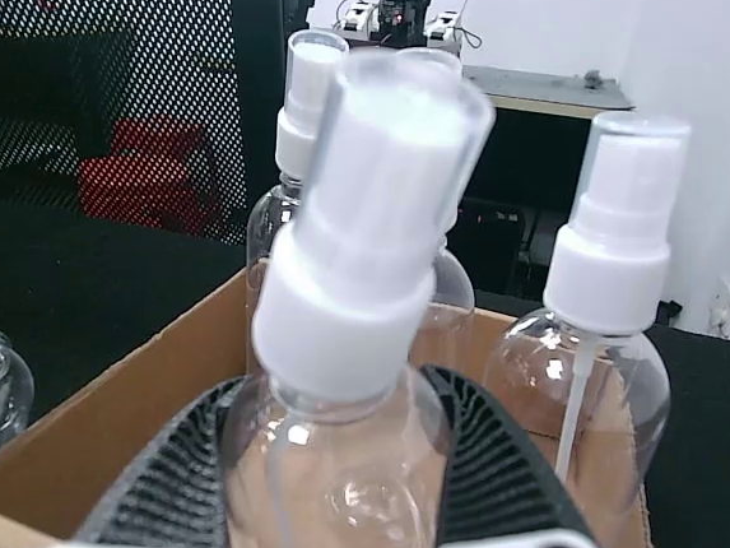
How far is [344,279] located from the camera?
0.089 m

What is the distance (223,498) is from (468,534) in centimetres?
3.8

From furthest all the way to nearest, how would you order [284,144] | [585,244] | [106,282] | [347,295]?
[106,282]
[284,144]
[585,244]
[347,295]

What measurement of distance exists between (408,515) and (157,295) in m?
0.225

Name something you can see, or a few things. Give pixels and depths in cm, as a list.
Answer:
- bottle (339, 492): 9.7 cm

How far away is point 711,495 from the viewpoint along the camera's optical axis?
0.697 ft

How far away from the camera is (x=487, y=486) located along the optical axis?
92mm

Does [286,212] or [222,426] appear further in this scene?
[286,212]

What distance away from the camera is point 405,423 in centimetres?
10.1

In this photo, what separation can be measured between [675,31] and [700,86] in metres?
0.182

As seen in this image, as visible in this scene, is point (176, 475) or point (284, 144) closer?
point (176, 475)

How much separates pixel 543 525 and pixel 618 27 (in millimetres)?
1721

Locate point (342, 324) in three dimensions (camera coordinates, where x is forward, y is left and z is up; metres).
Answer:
(0.091, 0.004, -0.008)

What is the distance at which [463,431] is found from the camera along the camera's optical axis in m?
0.103

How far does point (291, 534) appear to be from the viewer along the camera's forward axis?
3.77 inches

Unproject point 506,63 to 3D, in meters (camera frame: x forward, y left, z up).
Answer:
(1.676, -0.407, 0.606)

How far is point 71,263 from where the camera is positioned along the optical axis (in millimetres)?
310

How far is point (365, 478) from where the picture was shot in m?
0.098
